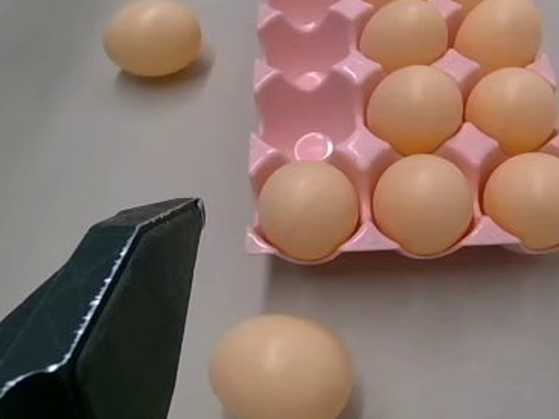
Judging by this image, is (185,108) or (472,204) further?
(185,108)

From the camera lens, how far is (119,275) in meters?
0.070

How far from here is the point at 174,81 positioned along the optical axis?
324 millimetres

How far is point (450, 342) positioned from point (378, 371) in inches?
1.17

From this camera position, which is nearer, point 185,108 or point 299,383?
point 299,383

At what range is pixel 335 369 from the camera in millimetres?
195

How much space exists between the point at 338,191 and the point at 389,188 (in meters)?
0.020

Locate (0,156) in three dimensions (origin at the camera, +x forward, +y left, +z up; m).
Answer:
(0.301, 0.131, 0.026)

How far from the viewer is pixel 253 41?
341 millimetres

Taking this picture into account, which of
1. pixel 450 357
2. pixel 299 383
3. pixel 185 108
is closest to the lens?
pixel 299 383

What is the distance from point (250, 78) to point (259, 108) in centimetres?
5.9

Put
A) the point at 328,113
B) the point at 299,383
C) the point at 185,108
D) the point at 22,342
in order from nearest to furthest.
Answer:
the point at 22,342 → the point at 299,383 → the point at 328,113 → the point at 185,108

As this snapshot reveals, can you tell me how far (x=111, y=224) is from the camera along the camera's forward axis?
0.080m

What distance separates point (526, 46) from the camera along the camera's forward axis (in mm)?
273

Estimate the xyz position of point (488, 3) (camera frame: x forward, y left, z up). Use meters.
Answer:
(0.282, -0.101, 0.101)

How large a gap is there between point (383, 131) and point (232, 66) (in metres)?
0.112

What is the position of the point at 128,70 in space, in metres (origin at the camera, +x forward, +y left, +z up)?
(0.316, 0.076, 0.071)

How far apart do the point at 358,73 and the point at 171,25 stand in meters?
0.103

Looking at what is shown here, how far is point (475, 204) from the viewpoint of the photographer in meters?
0.236

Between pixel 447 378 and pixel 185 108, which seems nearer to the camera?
pixel 447 378

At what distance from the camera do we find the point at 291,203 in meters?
0.224

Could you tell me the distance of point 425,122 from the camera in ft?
0.806

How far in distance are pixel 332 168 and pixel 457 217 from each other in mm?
51
